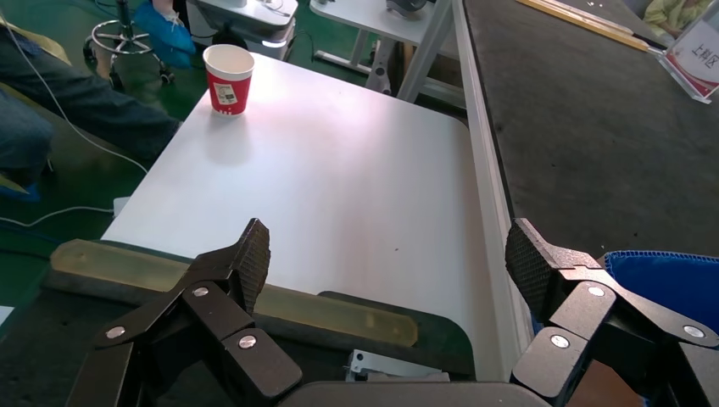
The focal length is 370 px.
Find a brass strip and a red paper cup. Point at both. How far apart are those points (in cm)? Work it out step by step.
Brass strip: at (292, 309), depth ~ 45.9 cm
Red paper cup: at (230, 77), depth ~ 64.1 cm
Gap across the image ~ 38.1 cm
Depth gap = 64.1 - 45.9 = 18.2 cm
Straight-line distance = sqrt(gap across the image**2 + depth gap**2) = sqrt(38.1**2 + 18.2**2) = 42.2 cm
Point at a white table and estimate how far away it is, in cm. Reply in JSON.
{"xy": [339, 186], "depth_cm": 68.9}
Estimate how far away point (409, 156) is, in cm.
80.0
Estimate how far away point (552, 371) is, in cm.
7.2
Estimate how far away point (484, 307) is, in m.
0.60
